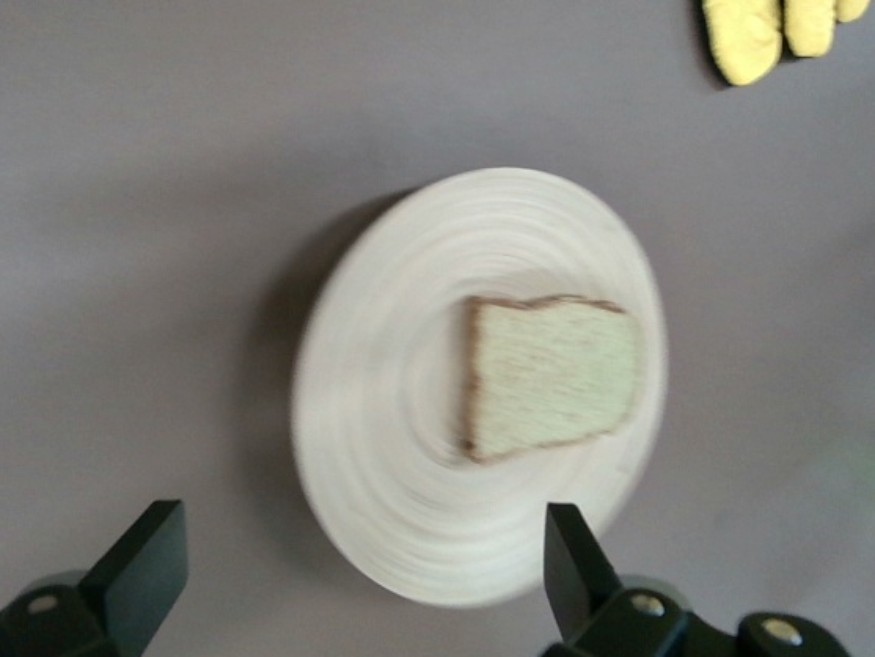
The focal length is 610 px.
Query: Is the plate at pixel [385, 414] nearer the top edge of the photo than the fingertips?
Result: yep
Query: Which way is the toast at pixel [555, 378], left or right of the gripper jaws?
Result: right
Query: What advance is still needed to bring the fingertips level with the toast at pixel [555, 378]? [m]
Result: approx. 0.281 metres
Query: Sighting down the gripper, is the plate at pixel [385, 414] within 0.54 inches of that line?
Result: nope
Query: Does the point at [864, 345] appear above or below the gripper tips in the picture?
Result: above
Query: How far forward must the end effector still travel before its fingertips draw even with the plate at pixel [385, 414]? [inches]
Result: approx. 9.3 inches
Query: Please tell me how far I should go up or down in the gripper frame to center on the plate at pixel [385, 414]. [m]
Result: down: 0.028 metres
